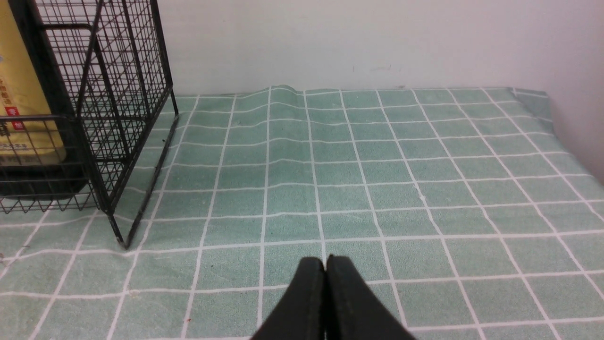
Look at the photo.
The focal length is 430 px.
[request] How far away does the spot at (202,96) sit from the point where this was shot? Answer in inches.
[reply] About 22.8 inches.
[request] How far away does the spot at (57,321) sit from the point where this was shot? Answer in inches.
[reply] About 11.5 inches.
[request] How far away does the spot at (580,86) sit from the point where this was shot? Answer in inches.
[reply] About 23.7 inches.
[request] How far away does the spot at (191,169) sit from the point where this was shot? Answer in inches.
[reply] About 17.3 inches.
